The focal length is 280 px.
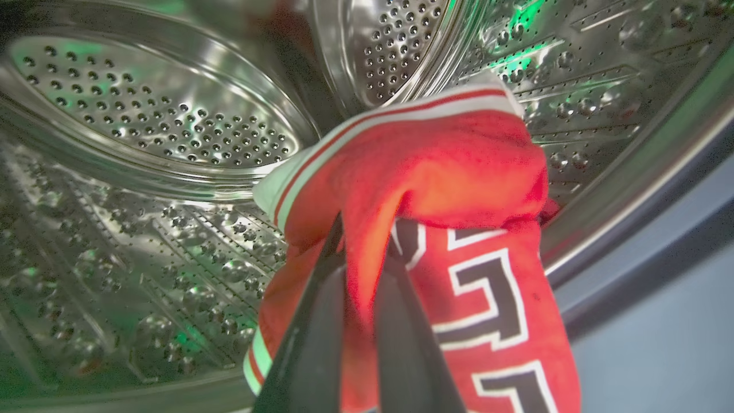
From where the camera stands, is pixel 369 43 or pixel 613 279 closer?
pixel 613 279

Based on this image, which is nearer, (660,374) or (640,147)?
(660,374)

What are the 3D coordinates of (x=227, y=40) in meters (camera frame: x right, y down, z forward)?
(-0.143, -0.166, 0.291)

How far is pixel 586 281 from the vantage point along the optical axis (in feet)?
0.487

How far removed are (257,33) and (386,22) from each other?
0.144 m

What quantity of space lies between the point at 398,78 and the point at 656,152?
28.8cm

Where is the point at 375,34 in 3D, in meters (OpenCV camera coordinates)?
(0.012, -0.193, 0.328)

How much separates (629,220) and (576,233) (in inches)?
1.06

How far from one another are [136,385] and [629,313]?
0.239 m

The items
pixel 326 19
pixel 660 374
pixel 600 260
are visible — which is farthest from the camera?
pixel 326 19

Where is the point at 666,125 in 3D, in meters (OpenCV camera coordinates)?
(0.159, -0.039, 0.141)

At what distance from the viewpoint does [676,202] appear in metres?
0.125

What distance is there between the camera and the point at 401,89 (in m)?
0.390

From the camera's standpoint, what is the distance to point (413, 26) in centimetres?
33.4

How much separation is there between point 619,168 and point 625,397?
118 mm

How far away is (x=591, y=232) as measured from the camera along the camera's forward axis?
15.6 centimetres

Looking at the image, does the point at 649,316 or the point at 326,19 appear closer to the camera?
the point at 649,316

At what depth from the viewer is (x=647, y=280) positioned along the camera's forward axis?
12.8 cm

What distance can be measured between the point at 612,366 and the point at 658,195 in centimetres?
8.6

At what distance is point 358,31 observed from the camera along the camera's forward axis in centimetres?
32.1

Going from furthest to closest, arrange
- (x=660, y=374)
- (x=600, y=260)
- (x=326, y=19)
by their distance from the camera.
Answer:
(x=326, y=19)
(x=600, y=260)
(x=660, y=374)

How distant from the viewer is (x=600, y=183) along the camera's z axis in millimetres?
165

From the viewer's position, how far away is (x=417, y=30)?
1.108ft
